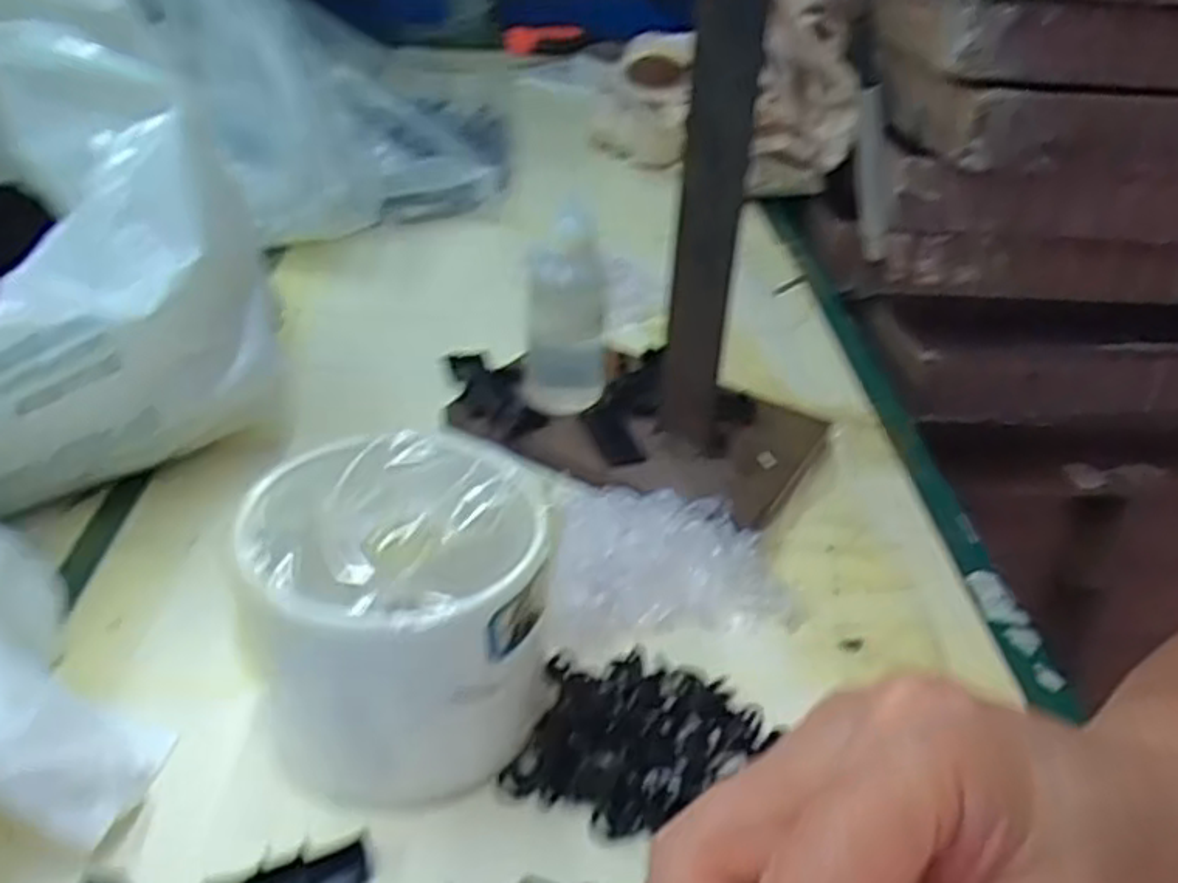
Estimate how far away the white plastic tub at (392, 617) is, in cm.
27.4
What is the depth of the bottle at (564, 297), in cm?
40.7
